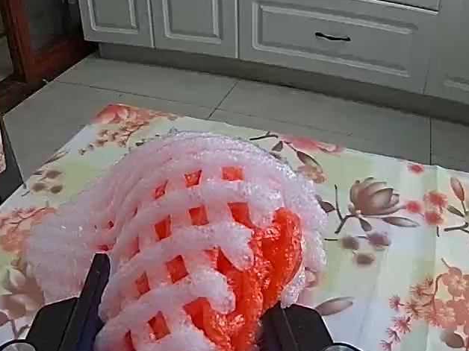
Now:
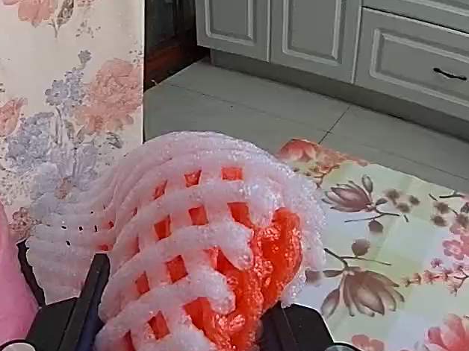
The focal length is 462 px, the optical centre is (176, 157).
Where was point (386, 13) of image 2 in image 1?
out of view
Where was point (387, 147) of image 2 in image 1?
[276, 115]
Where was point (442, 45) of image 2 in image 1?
[322, 10]
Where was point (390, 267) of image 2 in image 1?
hidden
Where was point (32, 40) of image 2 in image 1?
out of view
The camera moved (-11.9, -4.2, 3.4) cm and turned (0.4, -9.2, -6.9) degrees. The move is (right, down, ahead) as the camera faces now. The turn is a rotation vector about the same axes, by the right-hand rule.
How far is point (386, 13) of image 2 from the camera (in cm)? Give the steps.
In image 1: out of view, so can't triangulate
Depth: about 147.7 cm
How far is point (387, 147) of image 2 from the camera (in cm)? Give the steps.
In image 1: (276, 115)
Lens distortion: too large to triangulate
Depth: about 153.7 cm
